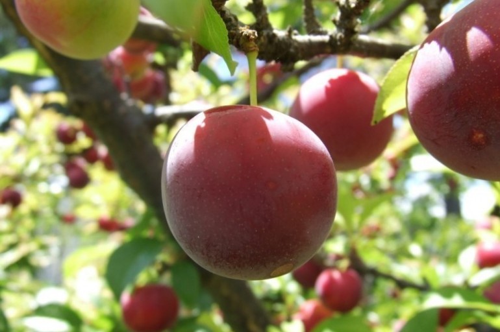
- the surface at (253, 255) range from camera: 18.3 centimeters
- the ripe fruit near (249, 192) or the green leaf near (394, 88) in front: The ripe fruit
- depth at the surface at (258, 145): 18.4 centimeters
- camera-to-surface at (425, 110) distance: 18.8 centimeters
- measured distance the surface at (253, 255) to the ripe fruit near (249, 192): 1.5 centimeters
